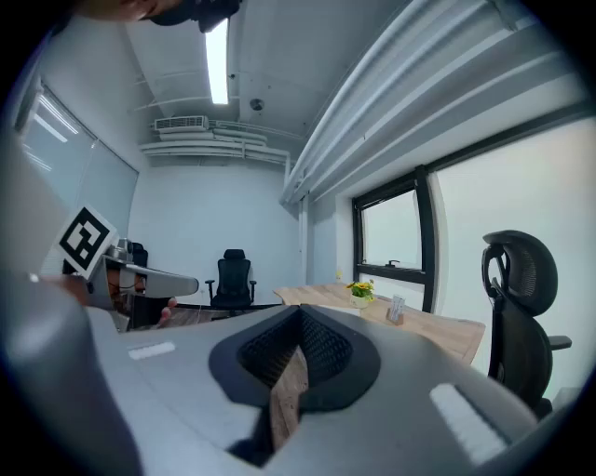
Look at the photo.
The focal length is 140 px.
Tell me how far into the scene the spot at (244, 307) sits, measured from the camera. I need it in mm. Approximately 1527 millimetres
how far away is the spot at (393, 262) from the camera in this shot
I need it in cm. Approximately 121.4 centimetres
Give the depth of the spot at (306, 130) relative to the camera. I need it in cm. Approximately 214.5 centimetres
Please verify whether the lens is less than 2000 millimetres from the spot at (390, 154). Yes
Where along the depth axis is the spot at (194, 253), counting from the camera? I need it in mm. Approximately 2029 millimetres
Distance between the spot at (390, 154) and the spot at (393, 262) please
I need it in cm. Approximately 97.7 centimetres
